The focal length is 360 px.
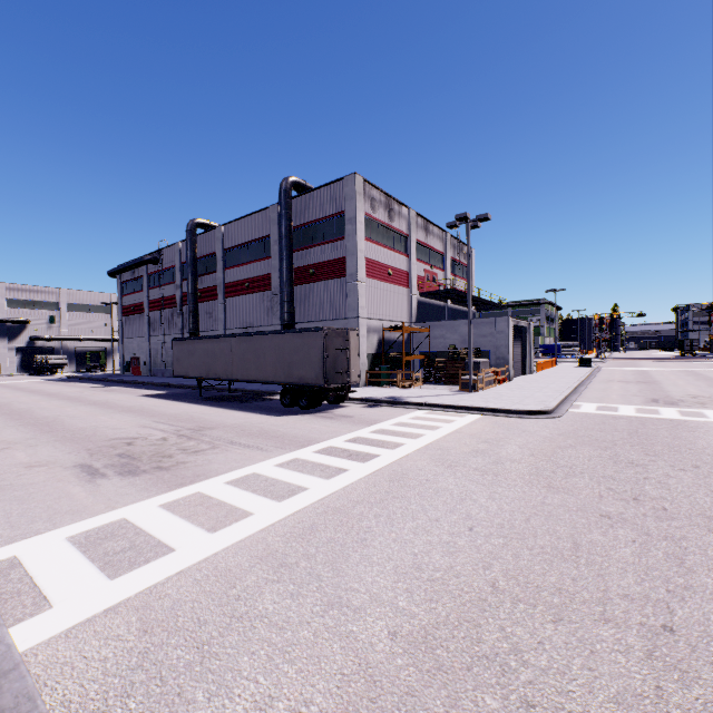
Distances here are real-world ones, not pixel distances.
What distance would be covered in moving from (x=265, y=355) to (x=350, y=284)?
9.04 meters

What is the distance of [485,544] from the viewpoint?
5.21 metres

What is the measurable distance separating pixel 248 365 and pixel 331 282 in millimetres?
9746

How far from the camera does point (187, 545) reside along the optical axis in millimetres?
5367

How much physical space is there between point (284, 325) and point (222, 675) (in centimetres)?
2469

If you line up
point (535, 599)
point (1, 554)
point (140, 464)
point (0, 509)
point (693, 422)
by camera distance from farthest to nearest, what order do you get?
1. point (693, 422)
2. point (140, 464)
3. point (0, 509)
4. point (1, 554)
5. point (535, 599)

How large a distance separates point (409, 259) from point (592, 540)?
28431 mm

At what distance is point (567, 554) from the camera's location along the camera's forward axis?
194 inches

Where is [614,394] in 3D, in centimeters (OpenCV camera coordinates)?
(1469, 219, 2031)

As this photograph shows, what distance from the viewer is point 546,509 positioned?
247 inches

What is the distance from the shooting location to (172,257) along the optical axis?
40.4m

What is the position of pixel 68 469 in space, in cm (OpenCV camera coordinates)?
(-735, 289, 910)

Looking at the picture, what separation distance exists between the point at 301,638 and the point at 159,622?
1587mm

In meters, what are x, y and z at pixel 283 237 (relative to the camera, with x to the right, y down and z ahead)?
(-5.48, -8.91, 26.77)

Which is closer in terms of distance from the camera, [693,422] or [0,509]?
[0,509]

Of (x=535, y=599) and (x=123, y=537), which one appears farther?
(x=123, y=537)

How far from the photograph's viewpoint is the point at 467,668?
320 centimetres

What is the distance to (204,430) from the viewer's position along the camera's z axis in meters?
13.4

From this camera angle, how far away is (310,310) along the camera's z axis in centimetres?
2789

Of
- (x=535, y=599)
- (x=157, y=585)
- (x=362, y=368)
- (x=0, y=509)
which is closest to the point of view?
(x=535, y=599)

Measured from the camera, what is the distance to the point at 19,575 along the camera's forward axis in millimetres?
4719

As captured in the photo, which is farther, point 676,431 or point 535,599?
point 676,431

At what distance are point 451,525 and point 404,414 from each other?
9.82 meters
